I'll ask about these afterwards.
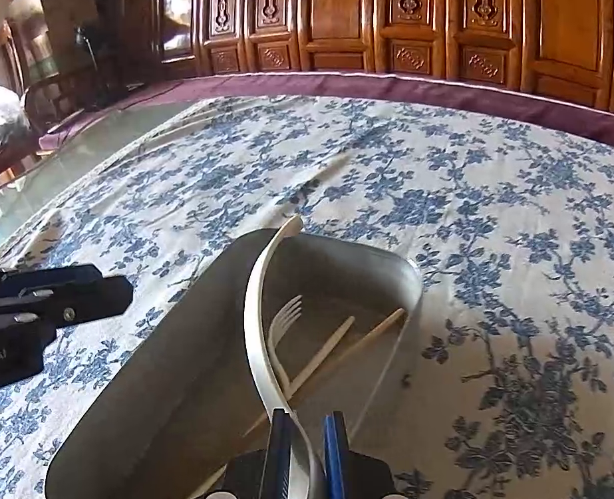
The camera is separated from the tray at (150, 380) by 20 centimetres.
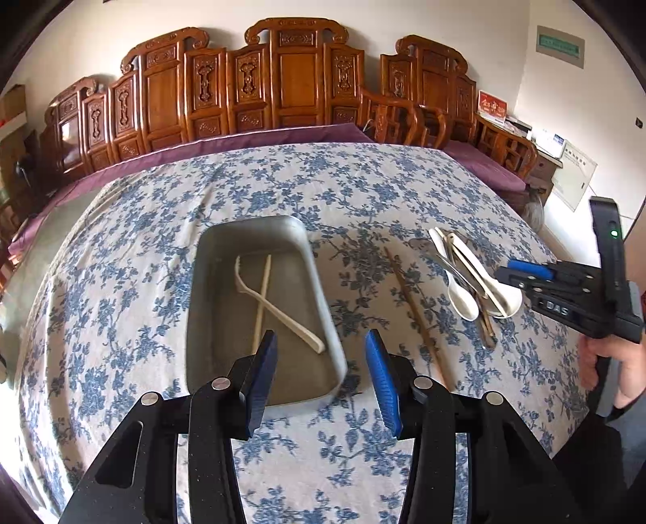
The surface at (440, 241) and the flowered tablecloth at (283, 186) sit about 29 centimetres from each other.
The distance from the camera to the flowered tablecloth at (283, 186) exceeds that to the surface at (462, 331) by 19 centimetres.
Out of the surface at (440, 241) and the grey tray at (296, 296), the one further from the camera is the surface at (440, 241).
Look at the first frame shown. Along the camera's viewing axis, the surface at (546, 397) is 20 centimetres out.
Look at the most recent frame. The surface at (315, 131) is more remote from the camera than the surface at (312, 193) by 59 centimetres.
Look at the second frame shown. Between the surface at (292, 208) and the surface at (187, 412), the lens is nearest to the surface at (187, 412).
